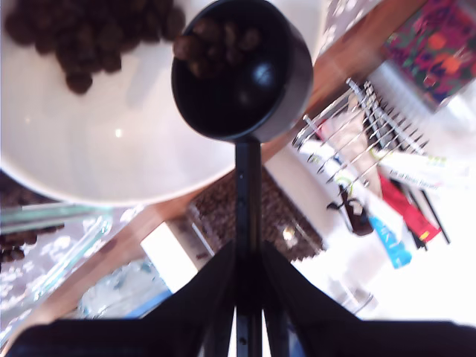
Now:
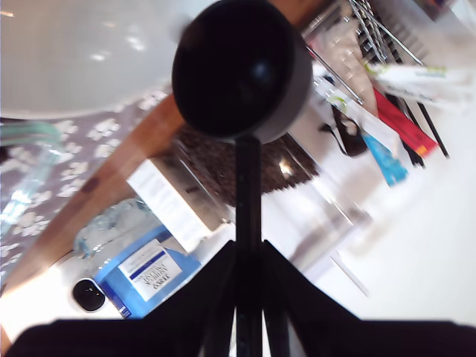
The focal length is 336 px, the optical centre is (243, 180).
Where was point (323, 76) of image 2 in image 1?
[331, 157]
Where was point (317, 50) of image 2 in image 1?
[326, 133]
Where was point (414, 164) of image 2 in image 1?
[418, 247]
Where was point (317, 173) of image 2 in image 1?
[324, 249]
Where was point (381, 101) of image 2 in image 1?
[385, 184]
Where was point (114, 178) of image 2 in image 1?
[130, 240]
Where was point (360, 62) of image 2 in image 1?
[365, 147]
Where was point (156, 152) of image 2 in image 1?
[172, 216]
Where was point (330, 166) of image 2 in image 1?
[337, 243]
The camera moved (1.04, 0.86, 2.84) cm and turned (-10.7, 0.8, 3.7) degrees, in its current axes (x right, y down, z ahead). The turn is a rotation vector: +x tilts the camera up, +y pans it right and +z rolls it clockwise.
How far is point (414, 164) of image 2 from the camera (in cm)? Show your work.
Match in image 1: (418, 247)
Lens distortion: small
Corrected for the turn = (418, 247) rotated by (10.7, -0.8, -3.7) degrees = (411, 172)
Disparity in y = 172 - 164 = 8 px, too small to triangulate
Depth by eye ≈ 52.1 cm
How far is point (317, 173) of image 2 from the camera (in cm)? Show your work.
Match in image 1: (324, 249)
Lens distortion: small
Corrected for the turn = (324, 249) rotated by (10.7, -0.8, -3.7) degrees = (320, 180)
Disparity in y = 180 - 173 = 7 px, too small to triangulate
Depth by eye ≈ 50.9 cm
